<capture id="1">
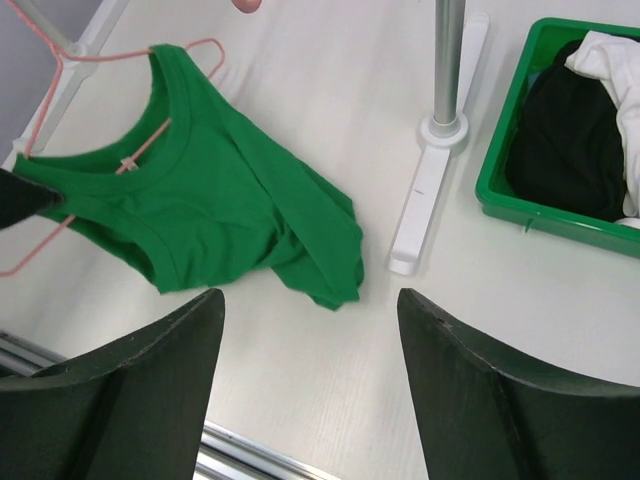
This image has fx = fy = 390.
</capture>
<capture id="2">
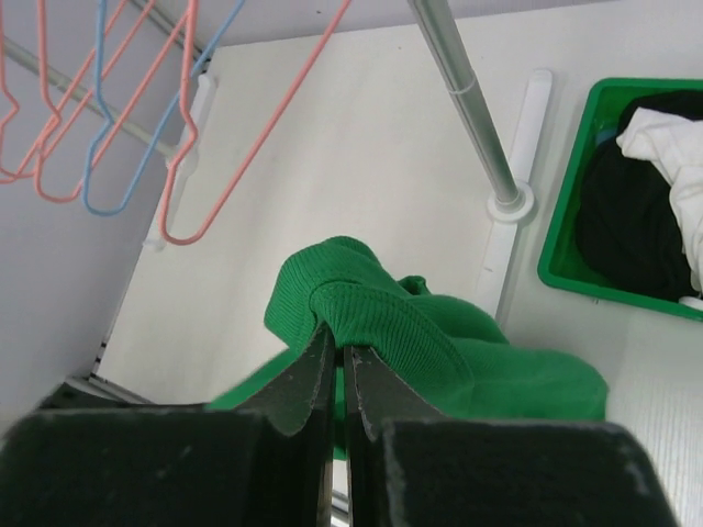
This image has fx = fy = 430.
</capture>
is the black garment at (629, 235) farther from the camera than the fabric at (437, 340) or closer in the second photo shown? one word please farther
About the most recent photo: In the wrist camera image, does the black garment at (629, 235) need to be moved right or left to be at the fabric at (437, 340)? left
